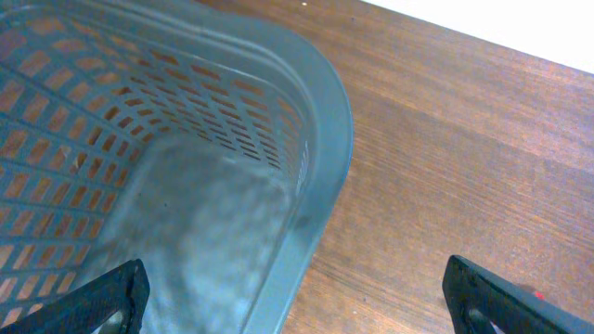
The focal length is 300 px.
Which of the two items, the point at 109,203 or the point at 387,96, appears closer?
the point at 109,203

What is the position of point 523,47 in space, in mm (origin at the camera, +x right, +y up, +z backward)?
(339, 180, -447)

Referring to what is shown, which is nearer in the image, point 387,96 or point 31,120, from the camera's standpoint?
point 31,120

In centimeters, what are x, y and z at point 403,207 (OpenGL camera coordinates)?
(14.5, -5.4, -41.5)

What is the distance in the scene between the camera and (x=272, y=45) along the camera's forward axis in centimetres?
15.6

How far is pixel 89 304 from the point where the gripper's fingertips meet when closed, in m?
0.054

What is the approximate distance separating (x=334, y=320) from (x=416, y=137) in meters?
0.276

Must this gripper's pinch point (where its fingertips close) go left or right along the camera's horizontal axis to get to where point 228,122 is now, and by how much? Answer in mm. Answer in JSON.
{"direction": "left", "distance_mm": 68}

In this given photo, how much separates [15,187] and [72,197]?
62 mm

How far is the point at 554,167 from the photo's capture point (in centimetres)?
41.0

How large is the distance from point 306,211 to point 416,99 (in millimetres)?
376

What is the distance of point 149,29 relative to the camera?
179mm

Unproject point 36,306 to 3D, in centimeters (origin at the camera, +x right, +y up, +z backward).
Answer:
(-30.0, -16.0, -34.3)

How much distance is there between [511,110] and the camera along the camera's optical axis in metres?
0.432

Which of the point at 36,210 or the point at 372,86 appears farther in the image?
the point at 372,86

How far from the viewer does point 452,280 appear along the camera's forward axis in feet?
0.298

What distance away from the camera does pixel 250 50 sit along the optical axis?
159 mm

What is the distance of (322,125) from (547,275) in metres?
0.418

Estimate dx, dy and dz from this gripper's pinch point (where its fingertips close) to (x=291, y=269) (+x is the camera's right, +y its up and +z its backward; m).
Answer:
(-0.002, -0.011, -0.038)

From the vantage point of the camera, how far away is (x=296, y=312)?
1.298ft

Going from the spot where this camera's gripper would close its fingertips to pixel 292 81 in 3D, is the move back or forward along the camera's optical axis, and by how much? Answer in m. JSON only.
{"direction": "forward", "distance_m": 0.058}

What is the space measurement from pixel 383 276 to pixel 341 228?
8.3cm

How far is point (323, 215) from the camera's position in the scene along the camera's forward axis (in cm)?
13.6

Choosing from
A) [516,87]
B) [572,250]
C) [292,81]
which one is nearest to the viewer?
[292,81]

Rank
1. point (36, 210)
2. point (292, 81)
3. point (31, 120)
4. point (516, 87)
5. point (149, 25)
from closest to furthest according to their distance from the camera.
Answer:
point (292, 81) < point (149, 25) < point (31, 120) < point (36, 210) < point (516, 87)

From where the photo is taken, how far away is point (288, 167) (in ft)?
1.205

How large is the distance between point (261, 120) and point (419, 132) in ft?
0.916
